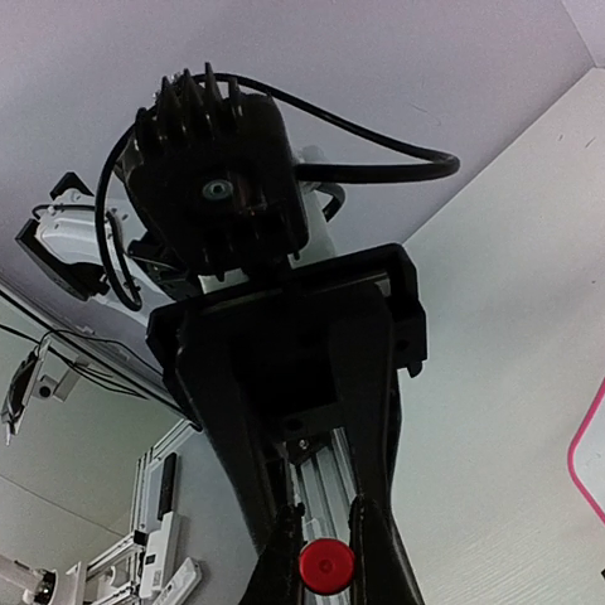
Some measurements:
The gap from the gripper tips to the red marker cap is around 2.7 cm.
